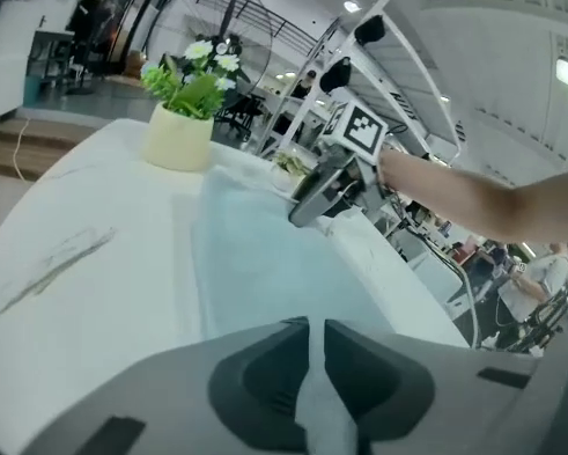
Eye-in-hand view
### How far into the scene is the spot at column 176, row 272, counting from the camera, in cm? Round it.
13 cm

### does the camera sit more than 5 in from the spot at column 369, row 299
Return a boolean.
True

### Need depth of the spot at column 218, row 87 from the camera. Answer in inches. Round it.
8 in

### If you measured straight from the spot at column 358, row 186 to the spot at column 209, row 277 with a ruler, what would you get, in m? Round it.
0.22 m

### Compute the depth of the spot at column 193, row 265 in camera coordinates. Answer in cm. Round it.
15 cm

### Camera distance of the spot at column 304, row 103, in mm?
974 mm

